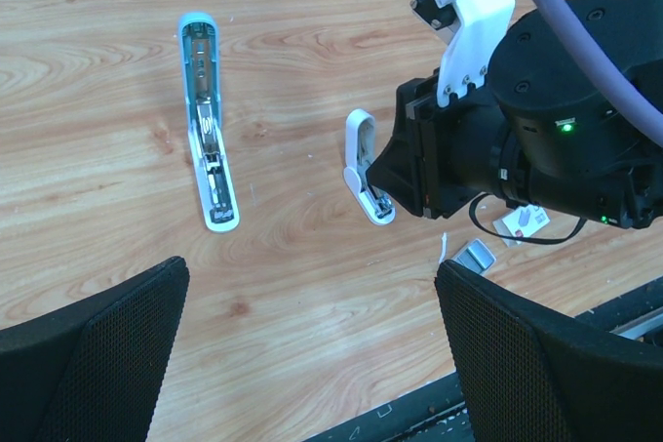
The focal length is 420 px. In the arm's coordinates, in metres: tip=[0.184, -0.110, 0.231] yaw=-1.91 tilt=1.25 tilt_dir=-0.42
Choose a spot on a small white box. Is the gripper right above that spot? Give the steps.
Small white box: at (525, 221)
Spot straight below the gripper: (250, 327)
Offset right in the image ~ 0.274 m
Offset up in the image ~ 0.115 m
Image right, in the arm's axes = (cos(yaw), sin(yaw)) = (cos(-1.91), sin(-1.91)) = (-0.333, -0.943)
Image up, in the arm's axes = (-sin(yaw), cos(yaw)) = (0.943, -0.333)
Move = offset right * image right + offset up * image up = 0.274 * (-0.333, -0.943) + 0.115 * (0.943, -0.333) = (0.017, -0.297) m
Target = tip + move = (0.184, -0.110) + (0.017, -0.297) = (0.201, -0.407) m
Distance to move = sqrt(0.017**2 + (-0.297)**2) = 0.297 m
Lined up (within 0.02 m)? 0.297 >= 0.02, so no
